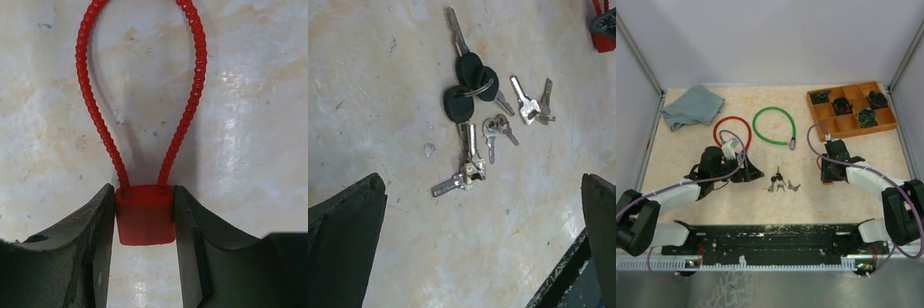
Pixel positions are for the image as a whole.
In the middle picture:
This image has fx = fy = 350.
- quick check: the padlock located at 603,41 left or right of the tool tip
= right
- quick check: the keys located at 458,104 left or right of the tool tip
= left
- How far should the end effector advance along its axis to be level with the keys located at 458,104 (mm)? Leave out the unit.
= 82
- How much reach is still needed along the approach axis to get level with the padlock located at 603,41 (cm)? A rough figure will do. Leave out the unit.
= 23
